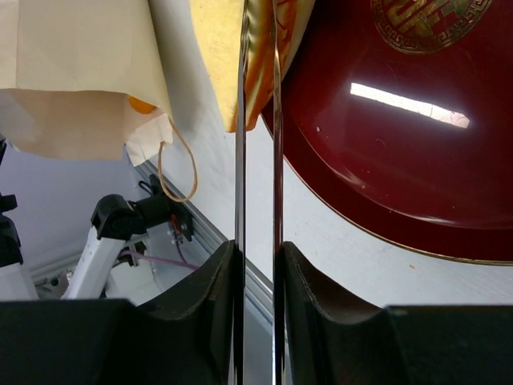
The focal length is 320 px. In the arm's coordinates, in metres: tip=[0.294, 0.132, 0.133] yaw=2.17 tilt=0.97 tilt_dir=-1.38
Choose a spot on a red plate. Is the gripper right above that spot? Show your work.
Red plate: pixel (397, 86)
Where the gripper would land: (404, 169)
Gap right in the picture ≈ -0.017 m
Gap up in the picture ≈ 0.050 m
Picture right, in the arm's axes = (cos(yaw), sin(yaw)) = (cos(2.17), sin(2.17)) = (-0.564, 0.826)
Picture up, in the arm's axes = (-sin(yaw), cos(yaw)) = (-0.826, -0.564)
Move = gap right · picture right + gap up · picture up = -0.017 · (-0.564, 0.826) + 0.050 · (-0.826, -0.564) = (-0.032, -0.042) m
New position = tip + move = (0.294, 0.132) + (-0.032, -0.042) = (0.262, 0.090) m
Distance to move = √((-0.032)² + (-0.042)²) = 0.053 m
Lined up (within 0.02 m)? 0.053 ≥ 0.02, so no
